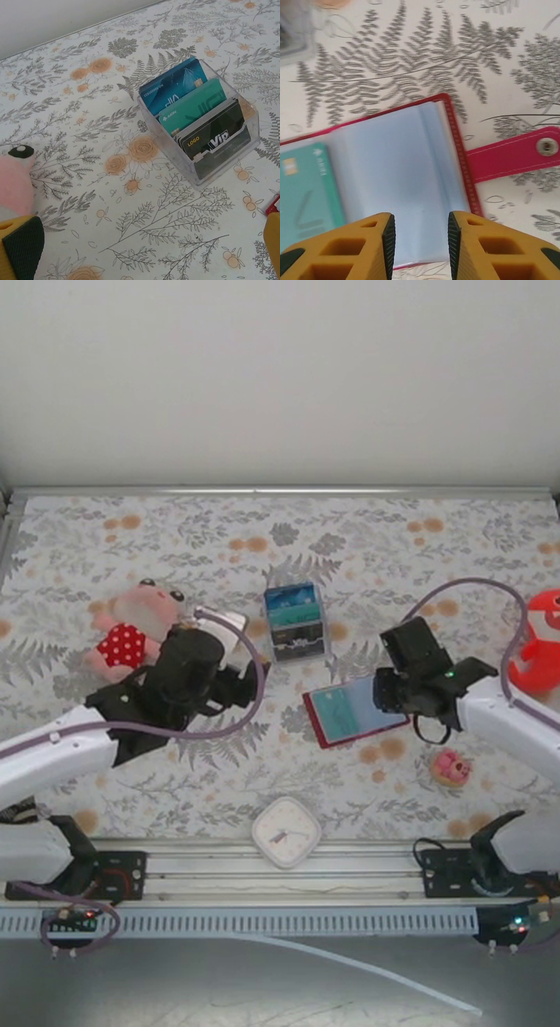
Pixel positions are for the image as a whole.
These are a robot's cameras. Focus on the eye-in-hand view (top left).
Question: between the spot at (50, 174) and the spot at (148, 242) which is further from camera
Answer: The spot at (50, 174).

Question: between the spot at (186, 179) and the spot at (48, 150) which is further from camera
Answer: The spot at (48, 150).

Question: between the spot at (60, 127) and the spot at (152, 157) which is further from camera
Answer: The spot at (60, 127).

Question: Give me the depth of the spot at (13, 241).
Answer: 7.7 cm.

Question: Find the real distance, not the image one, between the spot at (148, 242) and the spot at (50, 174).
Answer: 15.7 cm.

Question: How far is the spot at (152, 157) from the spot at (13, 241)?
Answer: 23.0 cm.

